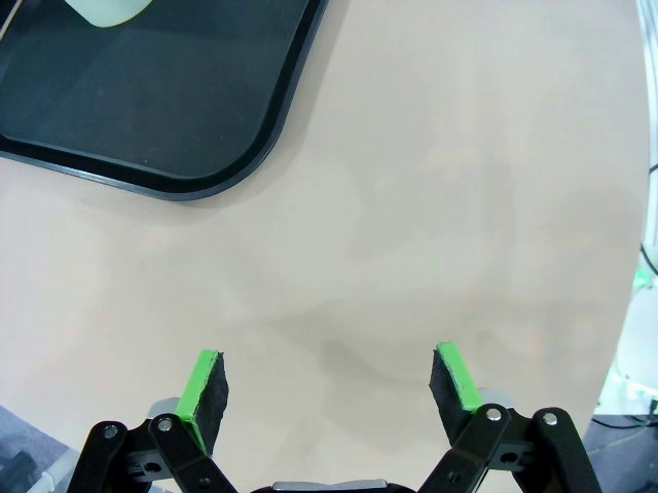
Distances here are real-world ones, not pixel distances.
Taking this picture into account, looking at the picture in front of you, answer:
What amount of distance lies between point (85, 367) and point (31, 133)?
170 millimetres

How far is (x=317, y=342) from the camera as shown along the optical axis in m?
0.214

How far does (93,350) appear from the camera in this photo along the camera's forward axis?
0.203 metres

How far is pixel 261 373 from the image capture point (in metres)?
0.212

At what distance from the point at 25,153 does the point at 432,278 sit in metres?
0.286

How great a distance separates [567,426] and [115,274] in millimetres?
236

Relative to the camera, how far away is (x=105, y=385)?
0.204 meters

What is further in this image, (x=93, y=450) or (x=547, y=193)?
(x=547, y=193)

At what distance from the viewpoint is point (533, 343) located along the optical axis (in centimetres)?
22.6

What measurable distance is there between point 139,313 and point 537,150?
283 mm

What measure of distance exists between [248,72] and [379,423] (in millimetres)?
234

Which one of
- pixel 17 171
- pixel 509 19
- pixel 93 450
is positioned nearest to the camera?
pixel 93 450

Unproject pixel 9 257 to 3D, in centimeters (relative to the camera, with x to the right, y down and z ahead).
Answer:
(-22.9, 0.3, 19.7)

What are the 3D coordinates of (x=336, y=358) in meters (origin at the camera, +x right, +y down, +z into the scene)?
(0.005, 0.063, 0.215)

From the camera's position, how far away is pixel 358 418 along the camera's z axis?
21.7cm

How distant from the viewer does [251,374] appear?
21.2 centimetres

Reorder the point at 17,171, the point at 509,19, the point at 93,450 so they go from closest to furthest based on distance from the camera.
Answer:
the point at 93,450 < the point at 17,171 < the point at 509,19

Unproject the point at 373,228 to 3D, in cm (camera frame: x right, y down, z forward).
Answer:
(2.7, -1.4, 21.6)

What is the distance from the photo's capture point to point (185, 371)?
8.21 inches

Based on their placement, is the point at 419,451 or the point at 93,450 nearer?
the point at 93,450

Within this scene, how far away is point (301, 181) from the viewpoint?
0.698 ft

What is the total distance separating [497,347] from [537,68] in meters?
0.207

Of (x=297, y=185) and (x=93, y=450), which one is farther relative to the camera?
(x=297, y=185)
